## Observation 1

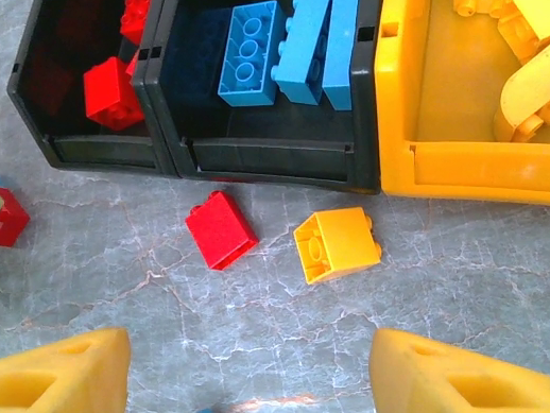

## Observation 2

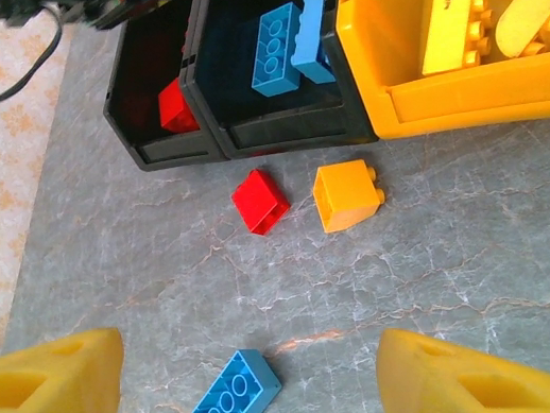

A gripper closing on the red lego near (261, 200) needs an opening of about 3.5 cm.
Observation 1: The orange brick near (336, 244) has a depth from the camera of 21.0 cm.
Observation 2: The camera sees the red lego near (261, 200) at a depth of 30.1 cm.
